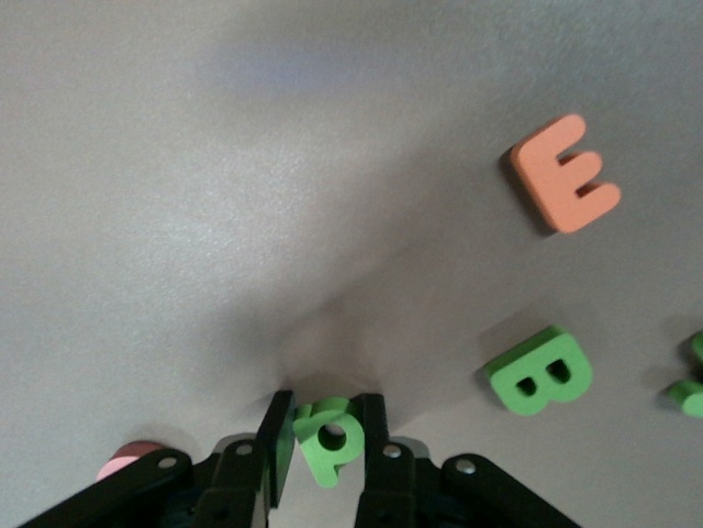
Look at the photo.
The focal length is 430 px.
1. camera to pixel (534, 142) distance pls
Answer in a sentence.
The camera sees pixel (534, 142) at a depth of 124 mm.
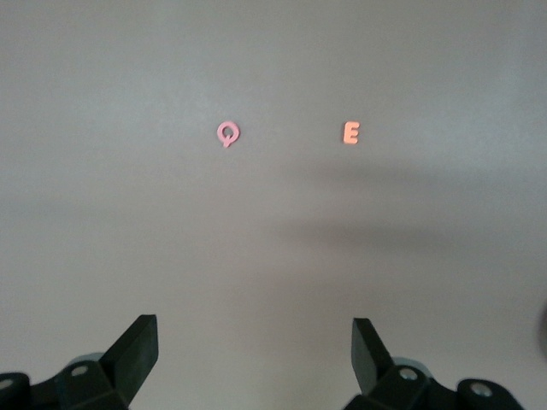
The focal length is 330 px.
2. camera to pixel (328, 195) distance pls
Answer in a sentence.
The camera sees pixel (328, 195) at a depth of 537 mm.
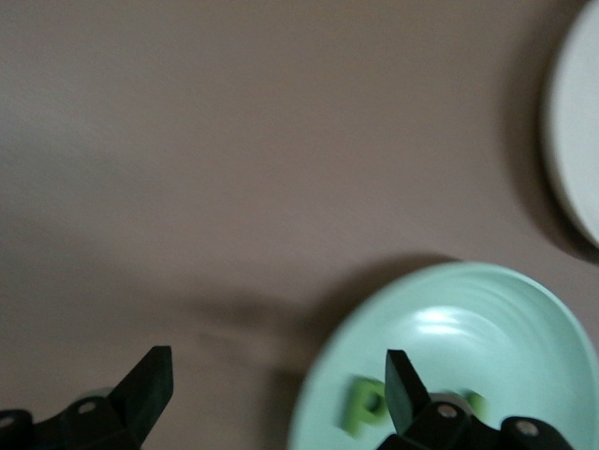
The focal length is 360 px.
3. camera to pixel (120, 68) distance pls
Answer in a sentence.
The camera sees pixel (120, 68) at a depth of 186 mm.
